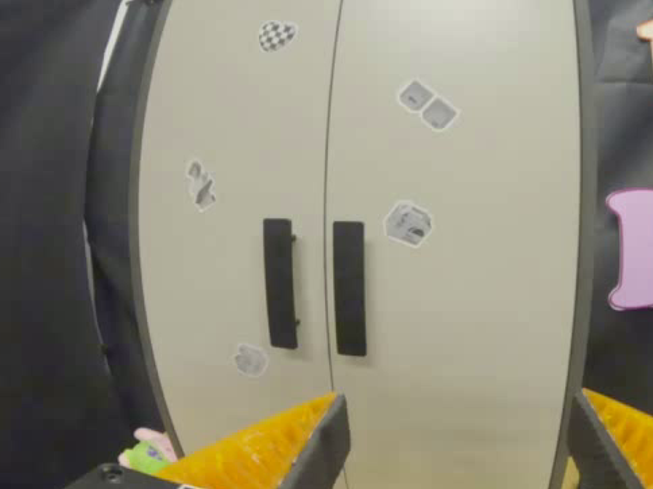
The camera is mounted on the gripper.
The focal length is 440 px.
The shoe cabinet at pixel (359, 210) lies at roughly 43.2 cm from the camera.
From the viewpoint of this photo, the point at (557, 480) is 39.9 cm away.
In this image, the depth of the point at (290, 72) is roughly 44.6 cm.
